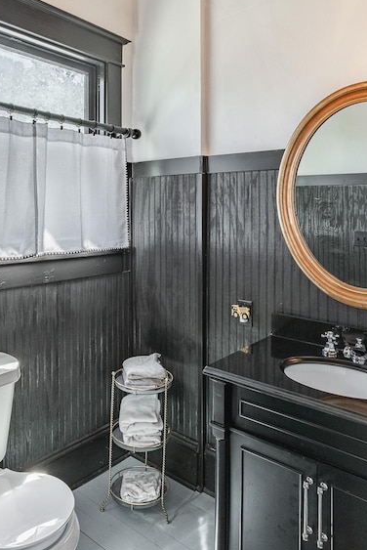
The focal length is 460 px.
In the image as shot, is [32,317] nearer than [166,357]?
Yes

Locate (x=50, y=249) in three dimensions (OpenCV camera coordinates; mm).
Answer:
(-629, -123, 2124)

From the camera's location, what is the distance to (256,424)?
5.18ft

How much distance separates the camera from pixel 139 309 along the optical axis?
2.62 m

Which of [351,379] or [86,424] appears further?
[86,424]

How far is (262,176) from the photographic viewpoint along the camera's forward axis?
208cm

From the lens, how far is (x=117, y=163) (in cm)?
240

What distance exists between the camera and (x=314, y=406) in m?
1.39

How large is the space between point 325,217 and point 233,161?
0.53 m

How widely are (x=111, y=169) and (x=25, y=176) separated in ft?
1.74

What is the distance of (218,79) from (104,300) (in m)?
1.28

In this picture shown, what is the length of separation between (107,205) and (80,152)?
0.32 m

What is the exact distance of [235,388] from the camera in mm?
1617

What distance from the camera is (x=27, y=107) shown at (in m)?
1.92

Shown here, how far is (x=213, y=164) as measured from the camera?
7.36ft

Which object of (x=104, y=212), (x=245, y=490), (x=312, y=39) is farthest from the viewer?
(x=104, y=212)

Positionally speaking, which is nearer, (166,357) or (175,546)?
(175,546)

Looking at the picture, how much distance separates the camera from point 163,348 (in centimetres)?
252

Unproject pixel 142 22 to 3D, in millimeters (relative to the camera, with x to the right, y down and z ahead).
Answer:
(-230, -1396, 2427)

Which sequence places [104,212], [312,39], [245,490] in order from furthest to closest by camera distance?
[104,212], [312,39], [245,490]

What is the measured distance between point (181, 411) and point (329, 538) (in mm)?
1133

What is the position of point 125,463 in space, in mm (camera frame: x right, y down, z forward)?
(-331, 1045, 2645)

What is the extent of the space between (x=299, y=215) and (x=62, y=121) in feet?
3.77
